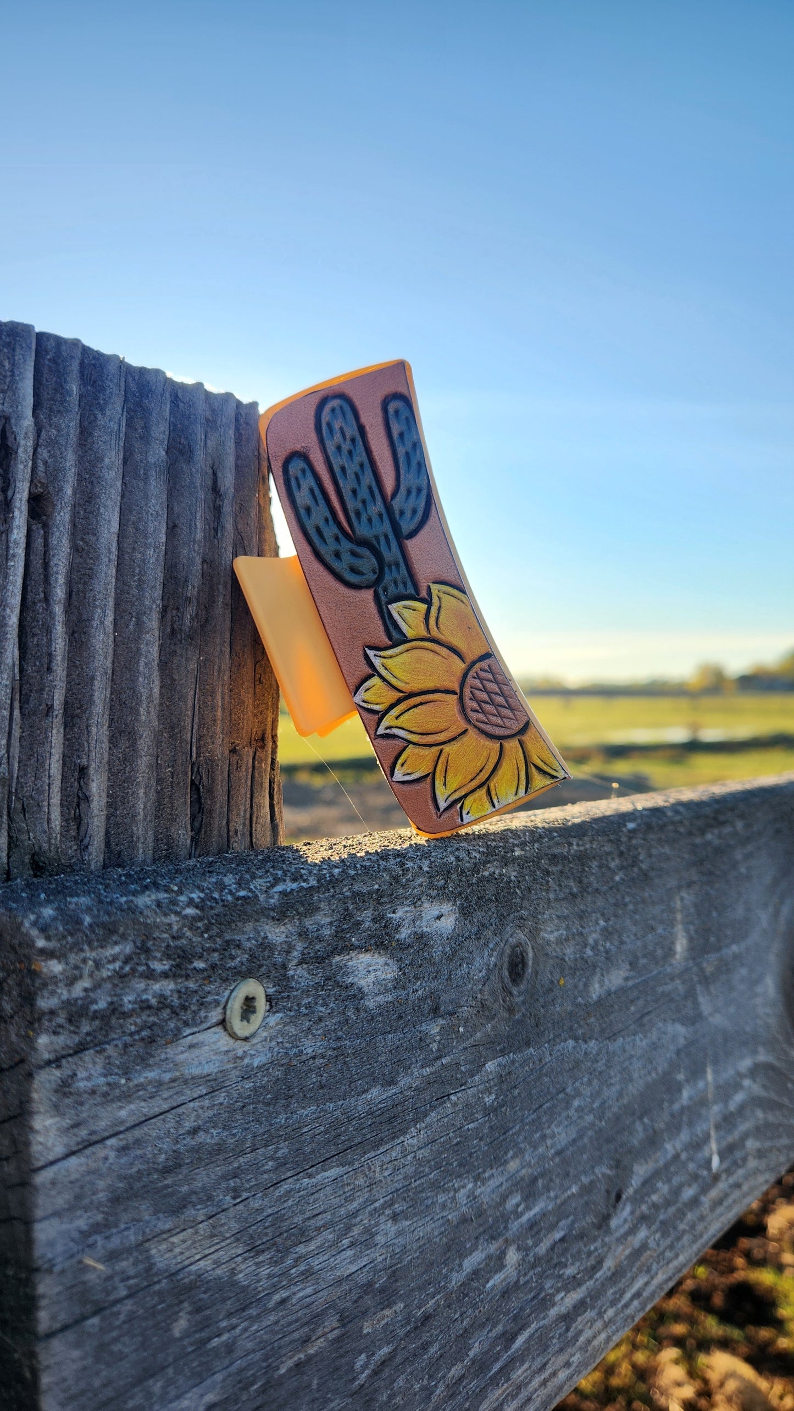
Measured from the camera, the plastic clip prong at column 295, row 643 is 21cm away.
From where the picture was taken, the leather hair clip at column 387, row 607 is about 21cm away.
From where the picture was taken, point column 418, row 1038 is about 18cm away.
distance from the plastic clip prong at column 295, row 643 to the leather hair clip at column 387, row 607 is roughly 2cm
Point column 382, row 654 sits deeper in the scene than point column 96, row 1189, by 7cm.
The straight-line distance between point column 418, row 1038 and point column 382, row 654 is 8cm.
